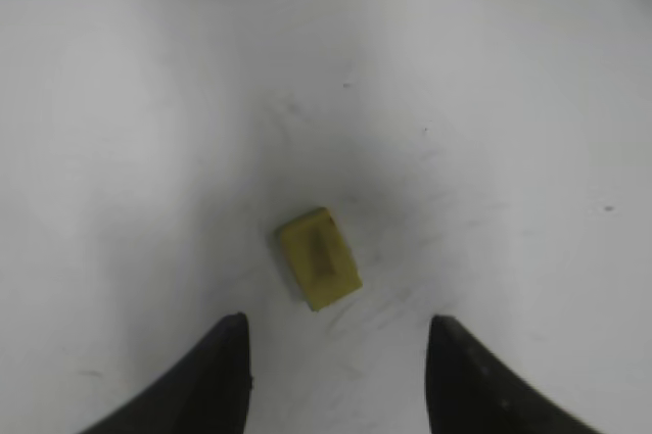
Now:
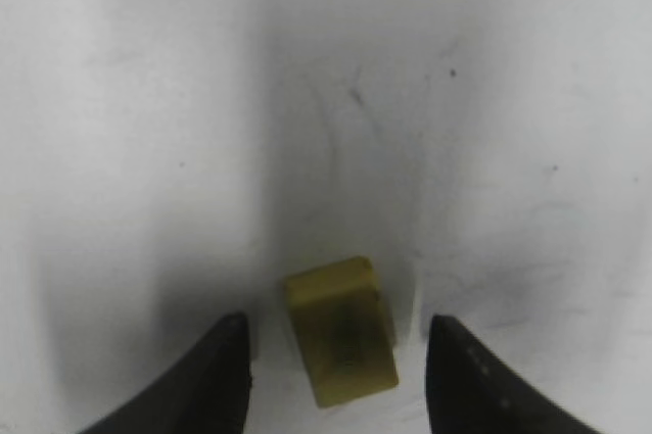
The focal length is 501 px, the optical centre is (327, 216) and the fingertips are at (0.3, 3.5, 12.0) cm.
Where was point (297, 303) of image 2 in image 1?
[285, 238]
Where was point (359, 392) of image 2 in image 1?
[337, 294]
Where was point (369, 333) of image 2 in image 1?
[334, 249]
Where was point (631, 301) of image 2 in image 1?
[502, 212]
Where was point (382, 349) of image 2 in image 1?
[345, 260]
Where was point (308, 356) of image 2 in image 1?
[297, 274]
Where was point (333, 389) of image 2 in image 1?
[319, 295]
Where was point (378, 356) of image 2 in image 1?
[344, 266]
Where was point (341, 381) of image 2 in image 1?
[323, 288]
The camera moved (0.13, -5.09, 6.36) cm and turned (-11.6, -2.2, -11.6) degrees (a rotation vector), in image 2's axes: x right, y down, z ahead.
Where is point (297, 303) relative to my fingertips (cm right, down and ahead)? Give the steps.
In image 1: (285, 238)
Lens distortion: small
Without the rotation = (285, 238) rotated by (11.6, 2.2, 11.6) degrees = (311, 130)
Parallax in y = 130 − 303 = -173 px
Pixels from centre = 130 − 216 = -86 px
Depth = (focal length × move down − pixels from centre × move ahead) / parallax = (501 × (-5.09) − (-86) × 6.36) / (-173) = (-2550.09 − (-546.96)) / (-173) = -2003.13 / (-173) = 11.6 cm
Right of the camera = (x − centre x) × depth / focal length = (297 − 327) × 11.6 / 501 = -0.7 cm
Down from the camera = (y − centre y) × depth / focal length = (303 − 216) × 11.6 / 501 = 2.0 cm
Offset = (right, down, depth) − fingertips = (-0.7, 2.0, 11.6) − (0.3, 3.5, 12.0) = (-1.0, -1.5, -0.4) cm
If I closed now, would that point be between the fingertips? maybe
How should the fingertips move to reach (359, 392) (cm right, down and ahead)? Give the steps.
In image 1: (337, 294)
Lens distortion: small
Without the rotation = (337, 294) rotated by (11.6, 2.2, 11.6) degrees = (350, 195)
Parallax in y = 195 − 392 = -197 px
Pixels from centre = 195 − 216 = -21 px
Depth = (focal length × move down − pixels from centre × move ahead) / parallax = (501 × (-5.09) − (-21) × 6.36) / (-197) = (-2550.09 − (-133.56)) / (-197) = -2416.53 / (-197) = 12.3 cm
Right of the camera = (x − centre x) × depth / focal length = (359 − 327) × 12.3 / 501 = 0.8 cm
Down from the camera = (y − centre y) × depth / focal length = (392 − 216) × 12.3 / 501 = 4.3 cm
Offset = (right, down, depth) − fingertips = (0.8, 4.3, 12.3) − (0.3, 3.5, 12.0) = (0.5, 0.8, 0.3) cm
If I closed now, would that point be between the fingertips? yes
